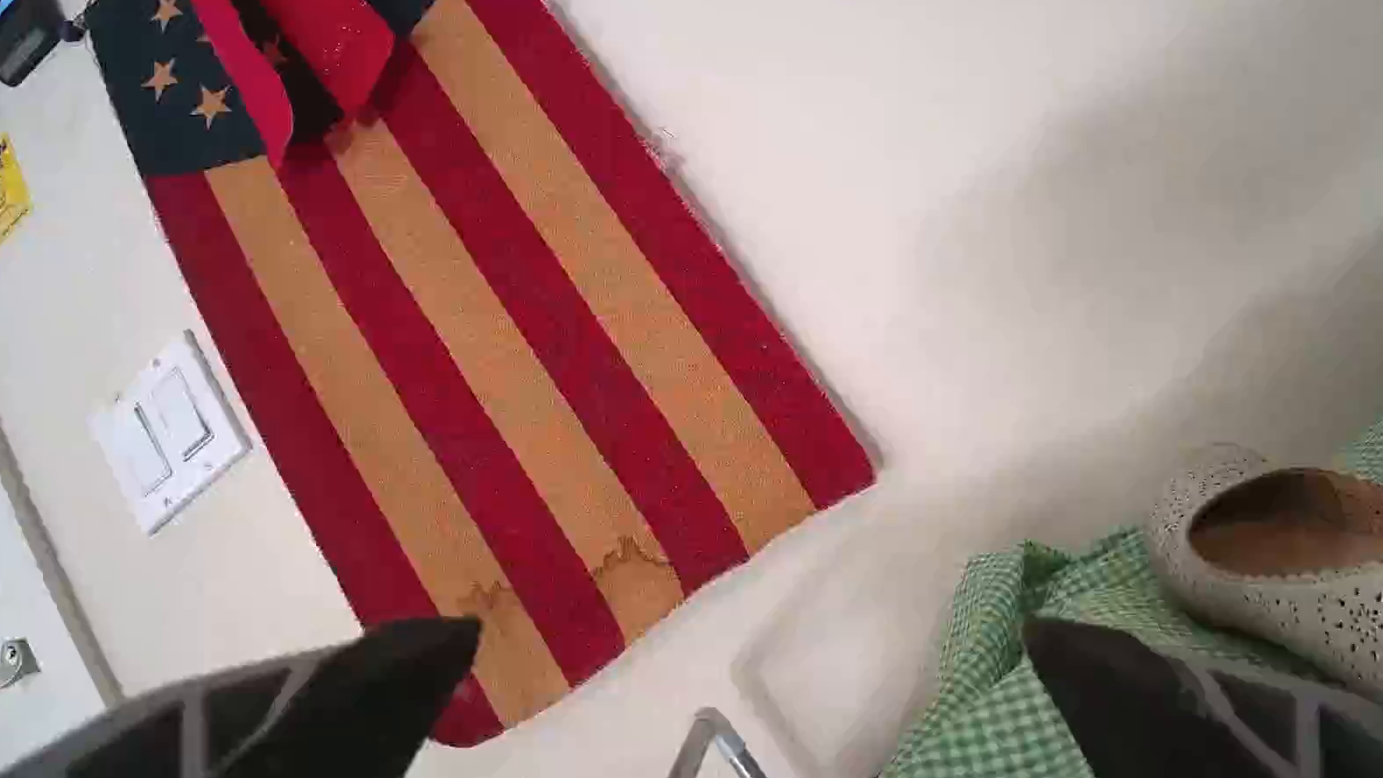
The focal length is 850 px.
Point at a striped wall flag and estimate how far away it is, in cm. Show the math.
Position in the image: (535, 415)
Edge pixels: (241, 392), (629, 121)
Size in pixels = sqrt((629 - 241)^2 + (392 - 121)^2) = 473 px
Physical size: about 33.3 cm
Distance from the camera = focal length * physical size / size in pixels = 850 * 33.3 / 473 = 59.8 cm
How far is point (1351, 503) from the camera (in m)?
0.337
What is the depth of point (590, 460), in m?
0.550
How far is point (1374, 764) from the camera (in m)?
0.070
